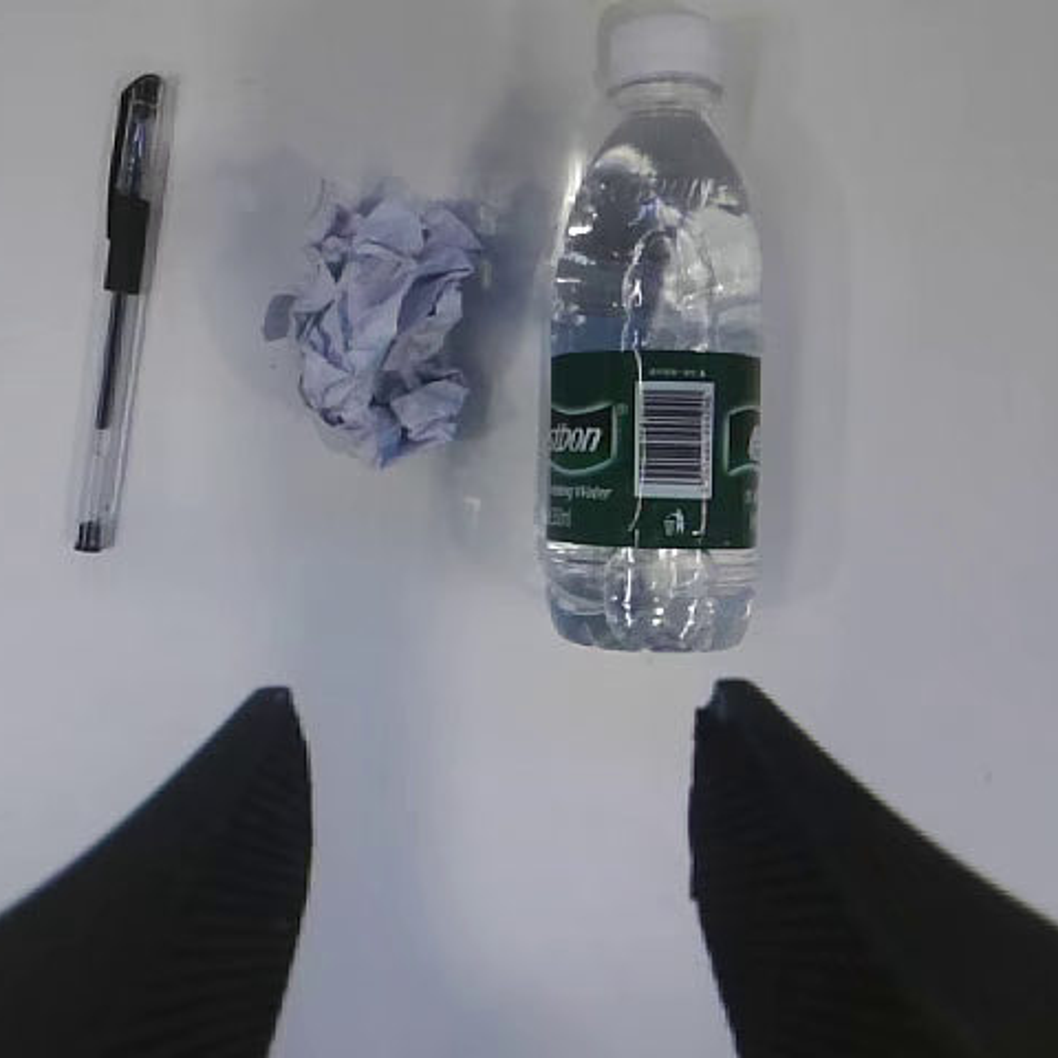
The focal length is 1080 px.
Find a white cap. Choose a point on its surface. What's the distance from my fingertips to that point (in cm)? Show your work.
Where the fingertips would meet: at (492, 714), depth ≈ 12.1 cm
White cap: at (662, 45), depth ≈ 30.2 cm
Forward = object depth - fingertip depth = 30.2 - 12.1 = 18.1 cm
Right of the fingertips ≈ 4.5 cm
Down from the fingertips ≈ -14.8 cm
Straight-line distance = sqrt(forward^2 + right^2 + down^2) = sqrt(18.1^2 + 4.5^2 + (-14.8)^2) = 23.8 cm
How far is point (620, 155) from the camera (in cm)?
30.7
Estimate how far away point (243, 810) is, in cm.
9.1
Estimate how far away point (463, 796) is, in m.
0.353
